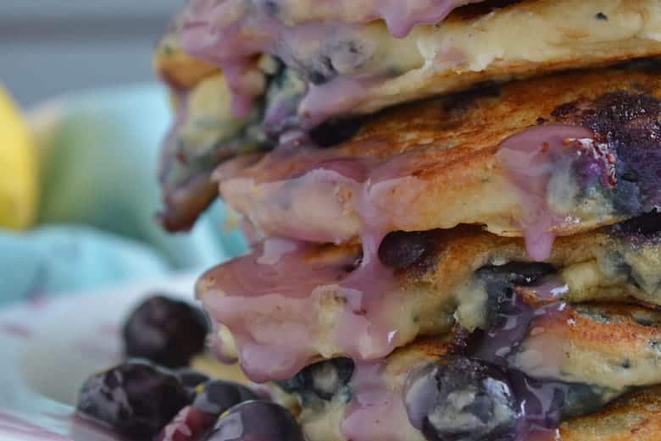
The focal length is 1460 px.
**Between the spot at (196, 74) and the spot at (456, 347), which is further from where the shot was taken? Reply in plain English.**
Out of the spot at (456, 347) and the spot at (196, 74), the one further from the camera is the spot at (196, 74).

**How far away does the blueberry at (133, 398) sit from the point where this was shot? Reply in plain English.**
From the viewpoint of this photo, the blueberry at (133, 398) is 17.8 cm away.

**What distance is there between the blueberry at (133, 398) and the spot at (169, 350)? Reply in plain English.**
distance from the blueberry at (133, 398) to the spot at (169, 350) is roughly 4.3 cm

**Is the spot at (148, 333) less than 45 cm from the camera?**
Yes.

